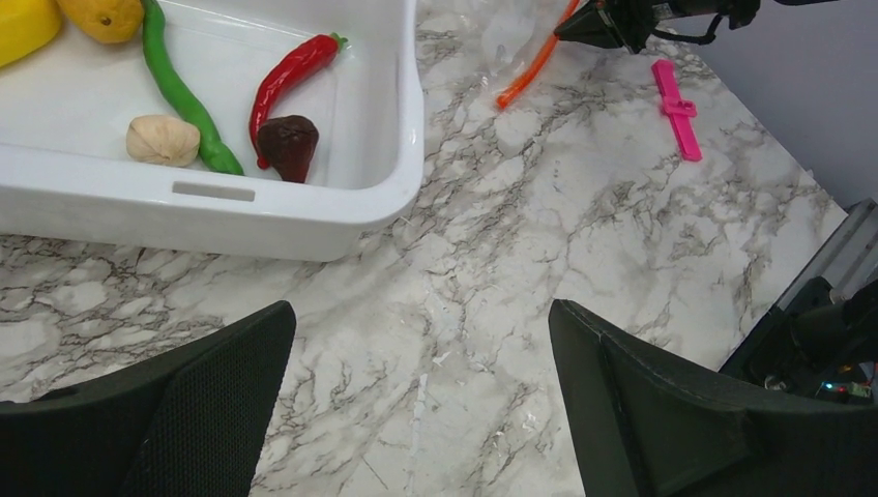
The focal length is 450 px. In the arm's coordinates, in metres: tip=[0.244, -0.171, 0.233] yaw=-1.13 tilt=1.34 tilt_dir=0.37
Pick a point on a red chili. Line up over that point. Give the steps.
Red chili: pixel (312, 56)
Going straight down, the gripper lands at: (351, 401)
Gap right in the image ≈ -0.066 m
Gap up in the image ≈ 0.306 m
Image right, in the arm's axes = (cos(yaw), sin(yaw)) = (cos(-1.13), sin(-1.13)) = (0.427, -0.904)
Image up, in the arm's axes = (-sin(yaw), cos(yaw)) = (0.904, 0.427)
Move = gap right · image right + gap up · image up = -0.066 · (0.427, -0.904) + 0.306 · (0.904, 0.427) = (0.248, 0.190) m
Goal = tip + move = (0.244, -0.171) + (0.248, 0.190) = (0.492, 0.019) m
Distance to move = √(0.248² + 0.190²) = 0.312 m
Already lined up (within 0.02 m)? 0.312 ≥ 0.02, so no
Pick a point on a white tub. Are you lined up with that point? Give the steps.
White tub: pixel (81, 194)
Going straight down, the gripper lands at: (351, 401)
Gap right in the image ≈ -0.143 m
Gap up in the image ≈ 0.067 m
Image right, in the arm's axes = (cos(yaw), sin(yaw)) = (cos(-1.13), sin(-1.13)) = (0.427, -0.904)
Image up, in the arm's axes = (-sin(yaw), cos(yaw)) = (0.904, 0.427)
Move = gap right · image right + gap up · image up = -0.143 · (0.427, -0.904) + 0.067 · (0.904, 0.427) = (0.000, 0.158) m
Goal = tip + move = (0.244, -0.171) + (0.000, 0.158) = (0.244, -0.013) m
Distance to move = √(0.000² + 0.158²) = 0.158 m
Lined up (within 0.02 m)? 0.158 ≥ 0.02, so no
